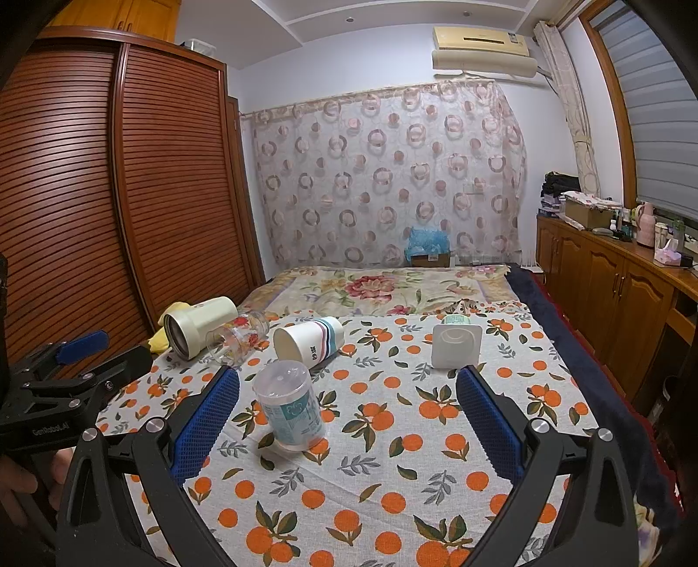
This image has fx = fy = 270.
the camera and the cloth near column 393, row 480 less than 0.09 m apart?
=> no
the depth at the point at column 510, row 230? (in m)
=> 1.86
How much distance separates the camera from the point at column 442, row 313? (in m)
=> 0.98
Distance of the point at column 351, row 177 from camera < 5 m?
=> yes
Guess how far the point at column 350, row 196 is from the lens. (in m)
=> 2.14
what depth is the point at column 536, row 122 at
(in m)
=> 1.46
Measure the point at column 442, row 313 to the cloth near column 393, row 480, straight line. (in m)
=> 0.85
